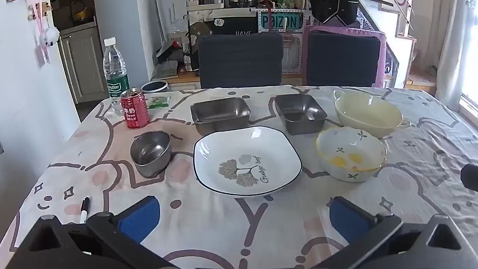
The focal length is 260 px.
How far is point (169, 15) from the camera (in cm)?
245.0
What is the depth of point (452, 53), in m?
2.103
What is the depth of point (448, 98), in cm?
229.9
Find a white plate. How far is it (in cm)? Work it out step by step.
Pixel: (252, 161)
Edge pixels: (194, 170), (297, 154)
Apparent size = √((297 − 194)² + (170 − 154)²) = 104 px
Physical size ≈ 17.7 cm
Distance from the camera = focal length × physical size / apparent size = 260 × 17.7 / 104 = 44.2 cm
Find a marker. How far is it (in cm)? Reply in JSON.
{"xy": [85, 206], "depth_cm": 41.4}
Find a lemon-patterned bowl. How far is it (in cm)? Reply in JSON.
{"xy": [351, 155], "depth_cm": 52.4}
